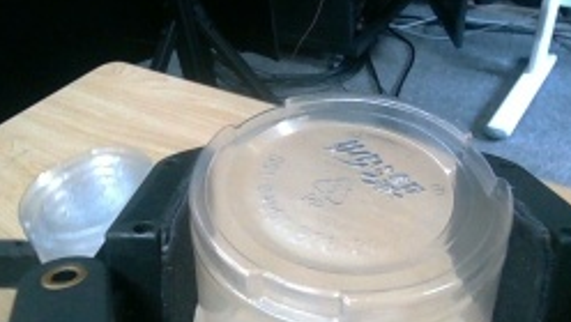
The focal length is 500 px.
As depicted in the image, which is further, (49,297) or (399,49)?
(399,49)

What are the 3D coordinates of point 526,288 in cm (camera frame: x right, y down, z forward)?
(3.8, 2.0, 7.8)

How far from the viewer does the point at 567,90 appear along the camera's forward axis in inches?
61.13

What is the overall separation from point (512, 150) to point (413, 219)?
1417 millimetres

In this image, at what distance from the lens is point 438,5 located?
1.779 m

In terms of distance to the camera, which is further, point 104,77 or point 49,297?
point 104,77

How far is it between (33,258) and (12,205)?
0.273 m

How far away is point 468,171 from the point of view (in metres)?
0.087

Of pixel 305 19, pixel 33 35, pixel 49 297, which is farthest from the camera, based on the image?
pixel 305 19

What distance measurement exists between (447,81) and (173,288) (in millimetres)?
1720

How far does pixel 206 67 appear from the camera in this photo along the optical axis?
1673 millimetres

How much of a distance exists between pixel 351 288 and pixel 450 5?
175.1 centimetres

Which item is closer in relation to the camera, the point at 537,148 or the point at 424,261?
the point at 424,261

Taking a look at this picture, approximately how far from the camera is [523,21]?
6.328 ft

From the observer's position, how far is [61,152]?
522 mm

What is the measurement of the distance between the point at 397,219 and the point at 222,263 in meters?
0.029

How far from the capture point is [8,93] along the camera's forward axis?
50.63 inches

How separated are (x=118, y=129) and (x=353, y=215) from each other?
1.652ft

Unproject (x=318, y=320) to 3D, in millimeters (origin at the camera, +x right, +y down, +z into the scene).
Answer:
(5, 22, 70)

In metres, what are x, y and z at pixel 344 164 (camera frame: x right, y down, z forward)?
(0.011, 0.001, 0.091)

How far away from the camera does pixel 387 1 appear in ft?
6.190

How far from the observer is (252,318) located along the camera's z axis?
2.93 inches

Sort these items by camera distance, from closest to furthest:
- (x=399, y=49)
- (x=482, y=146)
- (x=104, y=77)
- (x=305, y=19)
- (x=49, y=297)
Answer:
(x=49, y=297) → (x=104, y=77) → (x=482, y=146) → (x=305, y=19) → (x=399, y=49)
